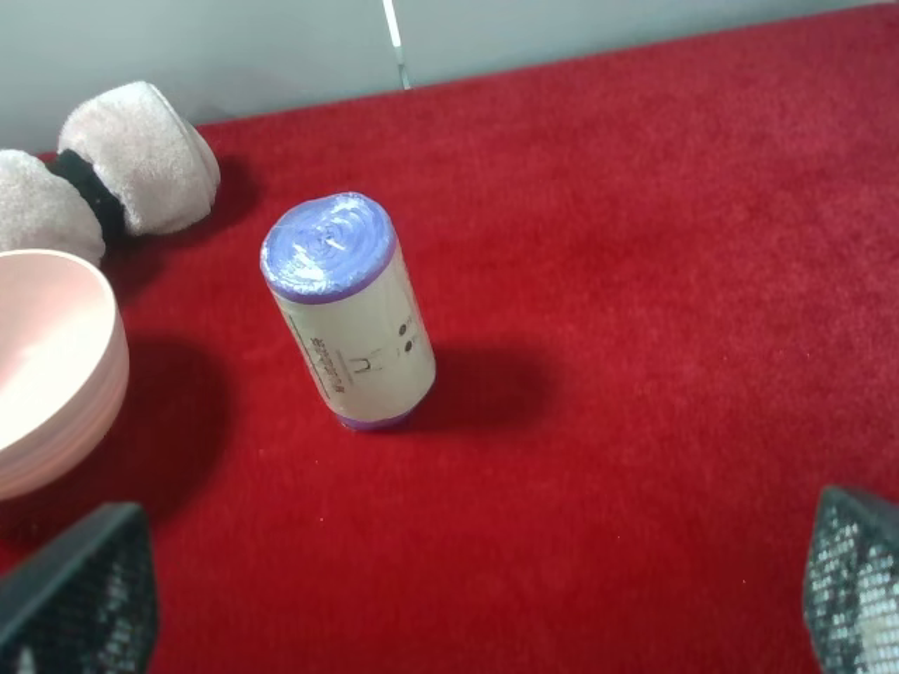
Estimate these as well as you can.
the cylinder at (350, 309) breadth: 0.06 meters.
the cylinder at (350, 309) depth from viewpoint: 0.38 meters.
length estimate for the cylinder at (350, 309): 0.12 meters.
